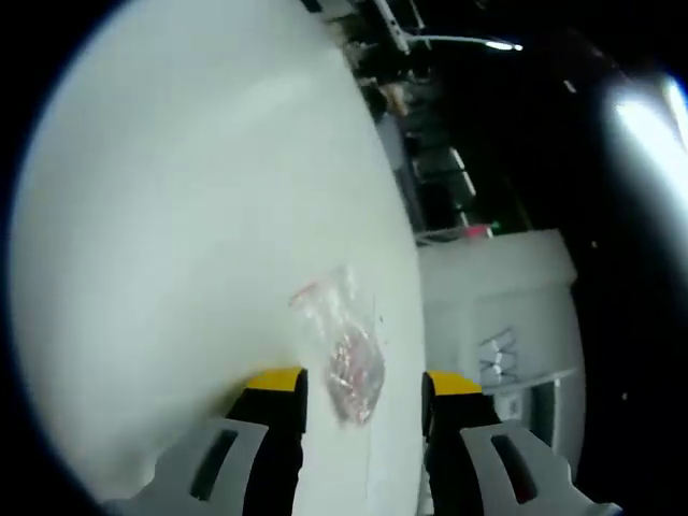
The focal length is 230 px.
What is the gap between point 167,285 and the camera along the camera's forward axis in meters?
0.059

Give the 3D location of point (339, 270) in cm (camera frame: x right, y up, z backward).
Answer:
(-1.7, -0.3, -19.9)

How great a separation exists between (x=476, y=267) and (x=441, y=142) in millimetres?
1986

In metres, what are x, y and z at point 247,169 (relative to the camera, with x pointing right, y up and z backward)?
(-0.061, 0.054, -0.106)

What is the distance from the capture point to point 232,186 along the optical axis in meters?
0.095

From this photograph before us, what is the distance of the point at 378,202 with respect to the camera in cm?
39.5

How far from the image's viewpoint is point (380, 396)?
0.251 meters

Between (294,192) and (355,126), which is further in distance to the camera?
(355,126)

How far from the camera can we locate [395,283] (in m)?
0.416

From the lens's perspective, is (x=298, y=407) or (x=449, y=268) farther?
(x=449, y=268)

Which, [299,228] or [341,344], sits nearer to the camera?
[299,228]

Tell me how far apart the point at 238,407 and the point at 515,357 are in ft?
8.100

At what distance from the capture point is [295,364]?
121mm

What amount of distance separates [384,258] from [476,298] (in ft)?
7.129

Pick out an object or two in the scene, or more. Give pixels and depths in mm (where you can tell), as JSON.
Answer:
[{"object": "white table", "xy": [183, 215], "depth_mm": 68}, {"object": "small clear resealable bag", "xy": [345, 352]}]

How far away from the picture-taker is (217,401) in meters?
0.068

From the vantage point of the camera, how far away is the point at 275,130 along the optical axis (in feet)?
0.428

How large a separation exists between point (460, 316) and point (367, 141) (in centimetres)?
215.5
